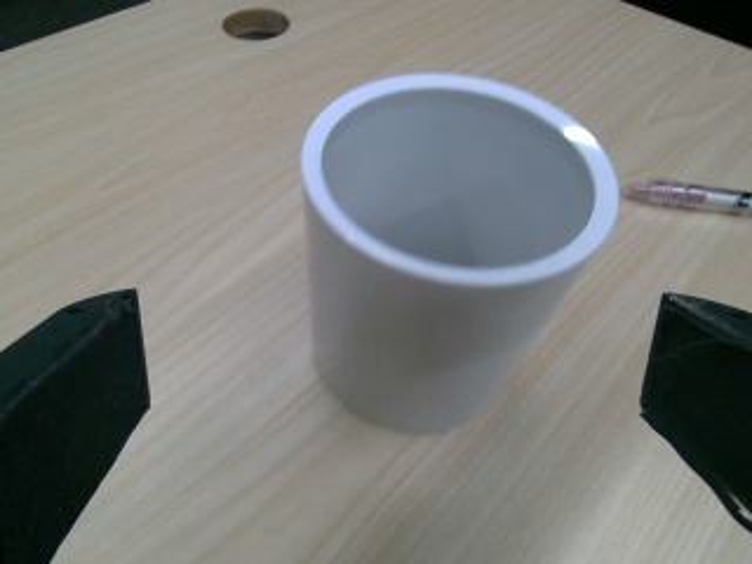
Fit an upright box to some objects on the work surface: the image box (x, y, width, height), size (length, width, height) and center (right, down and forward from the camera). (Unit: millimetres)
white cup: [301, 75, 317, 357], [83, 82, 95], [19, -4, 179] mm

